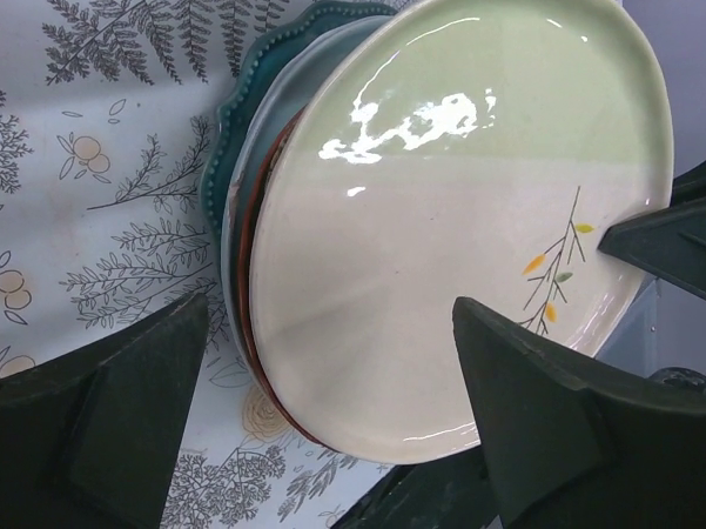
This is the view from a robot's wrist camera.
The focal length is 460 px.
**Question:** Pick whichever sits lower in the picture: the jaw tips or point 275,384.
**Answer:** Point 275,384.

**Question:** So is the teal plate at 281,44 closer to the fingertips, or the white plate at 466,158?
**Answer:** white plate

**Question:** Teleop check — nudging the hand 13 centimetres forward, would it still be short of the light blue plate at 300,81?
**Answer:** No.

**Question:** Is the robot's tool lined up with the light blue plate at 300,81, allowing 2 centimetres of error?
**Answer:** No.

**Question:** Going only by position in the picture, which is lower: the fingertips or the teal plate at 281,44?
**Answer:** The fingertips.

